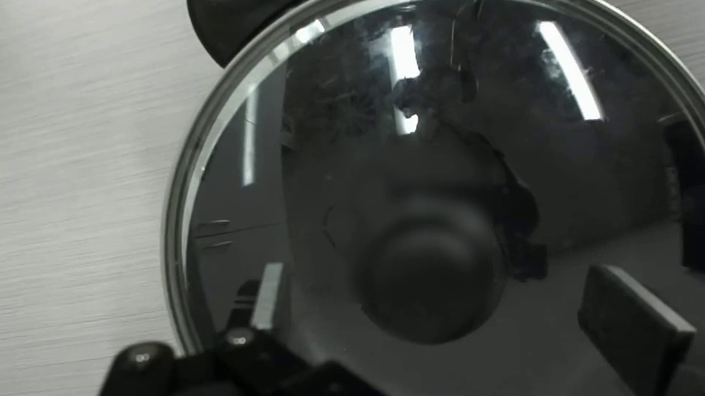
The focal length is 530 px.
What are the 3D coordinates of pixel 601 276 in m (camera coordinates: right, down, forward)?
(0.071, 0.023, 0.154)

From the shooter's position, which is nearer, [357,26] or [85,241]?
[357,26]

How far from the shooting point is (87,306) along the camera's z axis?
389 millimetres

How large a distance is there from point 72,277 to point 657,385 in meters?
0.387

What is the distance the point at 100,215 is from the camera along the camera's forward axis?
0.387m

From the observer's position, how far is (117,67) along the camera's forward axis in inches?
15.15

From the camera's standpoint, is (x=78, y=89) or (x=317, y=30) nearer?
(x=317, y=30)

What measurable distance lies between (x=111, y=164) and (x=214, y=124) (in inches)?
7.33

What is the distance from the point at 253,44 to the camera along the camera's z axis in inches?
9.25

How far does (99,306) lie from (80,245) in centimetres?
4.7

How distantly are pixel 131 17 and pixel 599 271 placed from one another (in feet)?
1.166

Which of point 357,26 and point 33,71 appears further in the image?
point 33,71

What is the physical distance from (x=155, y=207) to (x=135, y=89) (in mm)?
86

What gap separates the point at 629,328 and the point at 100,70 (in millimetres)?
378

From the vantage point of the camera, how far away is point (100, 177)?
387mm

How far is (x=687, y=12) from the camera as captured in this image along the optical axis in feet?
1.018

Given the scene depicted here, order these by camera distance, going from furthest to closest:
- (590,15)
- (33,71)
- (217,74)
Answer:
(33,71) → (217,74) → (590,15)

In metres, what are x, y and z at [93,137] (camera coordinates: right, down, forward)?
(-0.189, -0.044, 0.389)

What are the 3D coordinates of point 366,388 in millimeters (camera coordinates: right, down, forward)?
(2, 33, 92)

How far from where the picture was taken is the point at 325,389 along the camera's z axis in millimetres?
91

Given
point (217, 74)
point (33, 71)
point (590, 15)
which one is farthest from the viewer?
point (33, 71)

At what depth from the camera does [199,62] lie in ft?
1.219

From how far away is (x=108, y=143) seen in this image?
0.386 metres
